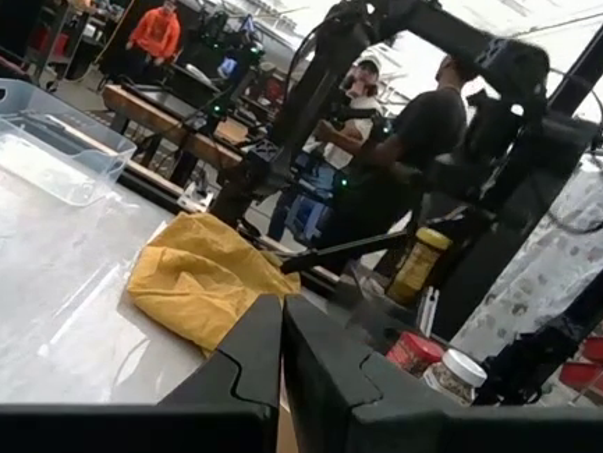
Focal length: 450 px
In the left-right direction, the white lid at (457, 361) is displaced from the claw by 213 mm right.
